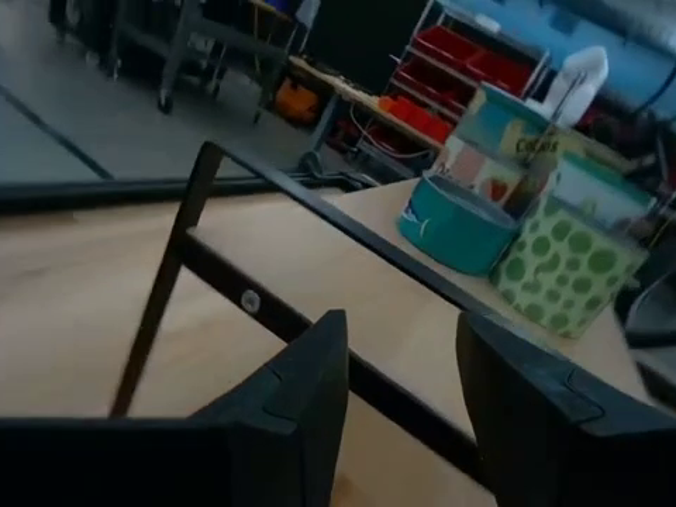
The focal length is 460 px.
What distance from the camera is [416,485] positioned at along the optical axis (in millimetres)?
293

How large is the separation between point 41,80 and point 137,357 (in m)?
3.393

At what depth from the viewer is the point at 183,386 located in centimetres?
28.5

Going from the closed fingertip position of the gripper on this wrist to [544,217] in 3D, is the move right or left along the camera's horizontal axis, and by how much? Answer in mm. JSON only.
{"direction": "right", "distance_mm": 92}

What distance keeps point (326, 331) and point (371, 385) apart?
50mm

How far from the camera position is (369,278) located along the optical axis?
17.5 centimetres

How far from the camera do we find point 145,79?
3.804 meters

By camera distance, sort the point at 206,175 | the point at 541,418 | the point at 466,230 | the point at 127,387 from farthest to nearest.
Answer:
the point at 466,230
the point at 127,387
the point at 206,175
the point at 541,418

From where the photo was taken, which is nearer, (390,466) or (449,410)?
(449,410)

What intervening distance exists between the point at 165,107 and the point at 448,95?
2158 millimetres

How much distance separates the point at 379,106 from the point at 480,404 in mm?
3188

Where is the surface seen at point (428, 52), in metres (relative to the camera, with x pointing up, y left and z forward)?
(1.566, -0.712, 3.518)

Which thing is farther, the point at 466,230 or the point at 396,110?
the point at 396,110

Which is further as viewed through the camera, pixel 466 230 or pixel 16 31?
pixel 16 31

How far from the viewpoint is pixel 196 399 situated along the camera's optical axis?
11.08 inches

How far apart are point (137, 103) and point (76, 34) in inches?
31.97

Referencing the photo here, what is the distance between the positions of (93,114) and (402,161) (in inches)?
85.60

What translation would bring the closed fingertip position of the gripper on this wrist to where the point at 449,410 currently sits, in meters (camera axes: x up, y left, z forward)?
(-0.026, -0.015, 0.023)

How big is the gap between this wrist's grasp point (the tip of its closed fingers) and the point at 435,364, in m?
0.043

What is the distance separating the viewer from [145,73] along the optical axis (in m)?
3.690

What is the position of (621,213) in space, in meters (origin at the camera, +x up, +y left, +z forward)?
(0.024, -0.168, 0.257)

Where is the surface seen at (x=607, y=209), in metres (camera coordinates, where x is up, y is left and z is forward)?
(0.026, -0.160, 0.258)

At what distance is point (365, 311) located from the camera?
0.154m

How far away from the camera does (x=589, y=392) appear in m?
0.064

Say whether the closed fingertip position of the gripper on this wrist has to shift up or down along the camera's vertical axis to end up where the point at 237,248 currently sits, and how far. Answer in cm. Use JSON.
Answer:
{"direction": "up", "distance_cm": 2.2}

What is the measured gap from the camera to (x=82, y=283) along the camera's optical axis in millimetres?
320

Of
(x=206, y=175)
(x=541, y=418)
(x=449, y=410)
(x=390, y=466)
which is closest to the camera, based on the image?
(x=541, y=418)
